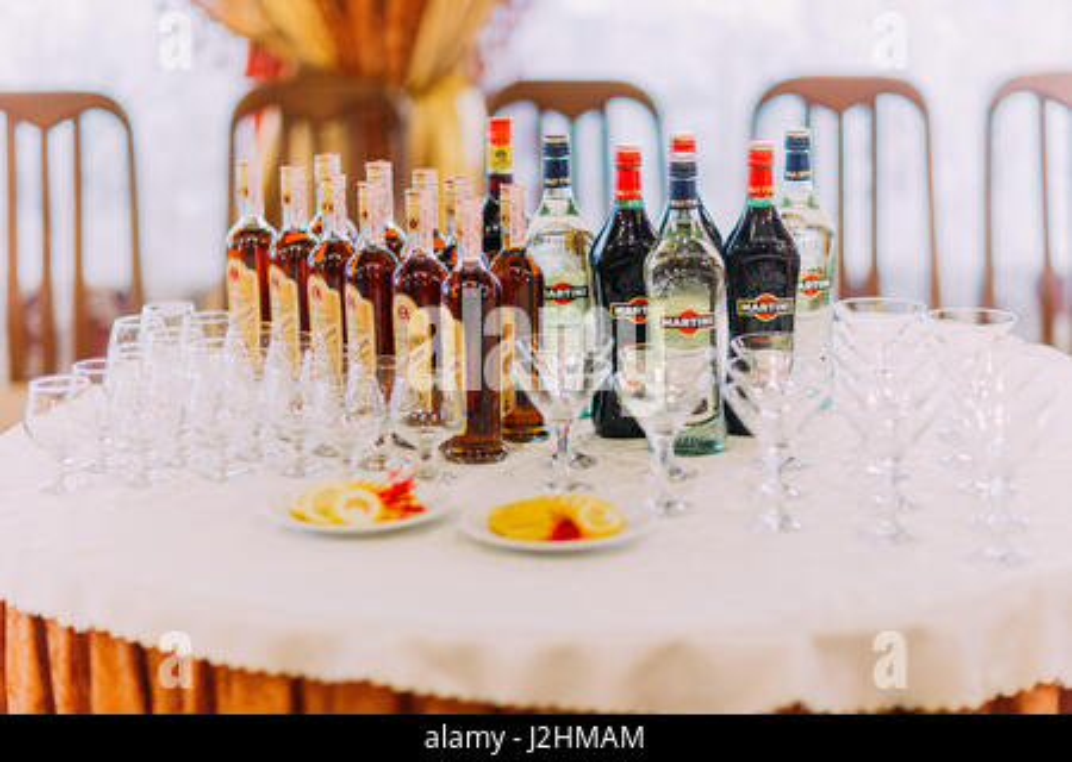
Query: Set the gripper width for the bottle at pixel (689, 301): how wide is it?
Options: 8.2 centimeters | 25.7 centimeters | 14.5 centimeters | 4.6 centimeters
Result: 8.2 centimeters
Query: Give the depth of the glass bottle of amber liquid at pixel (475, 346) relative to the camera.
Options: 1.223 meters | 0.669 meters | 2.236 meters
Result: 2.236 meters
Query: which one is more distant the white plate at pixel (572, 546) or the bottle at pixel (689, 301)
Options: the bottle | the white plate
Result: the bottle
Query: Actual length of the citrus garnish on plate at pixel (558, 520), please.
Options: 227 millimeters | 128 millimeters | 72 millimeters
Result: 128 millimeters
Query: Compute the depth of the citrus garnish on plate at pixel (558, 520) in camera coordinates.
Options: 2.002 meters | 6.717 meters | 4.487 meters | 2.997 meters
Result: 2.002 meters
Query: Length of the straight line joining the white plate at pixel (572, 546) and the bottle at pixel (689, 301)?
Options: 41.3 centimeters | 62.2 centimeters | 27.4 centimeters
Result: 41.3 centimeters
